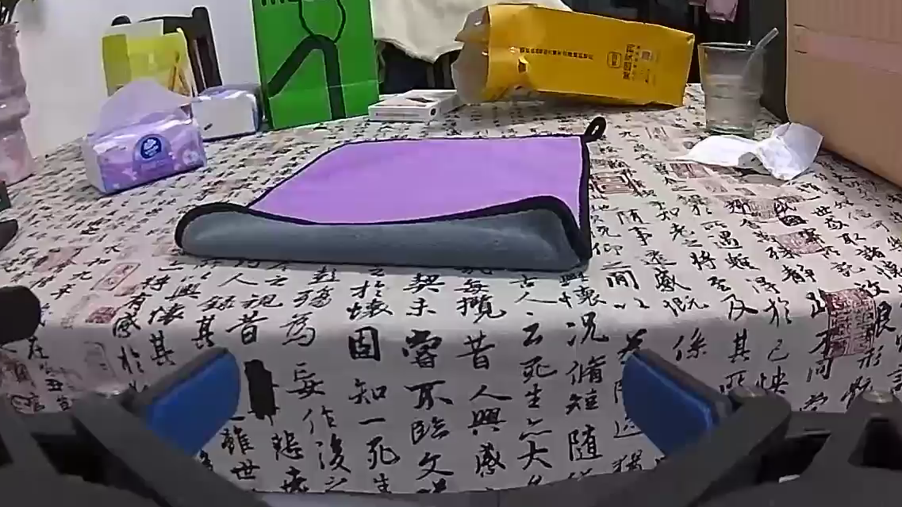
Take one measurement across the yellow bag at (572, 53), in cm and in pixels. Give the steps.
True span ~ 11.0 cm
Edges: (572, 95), (574, 11)
Span in the image = sqrt((574 - 572)**2 + (95 - 11)**2) = 84 px
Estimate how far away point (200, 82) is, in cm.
147.4
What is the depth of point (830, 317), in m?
0.28
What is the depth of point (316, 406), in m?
0.32
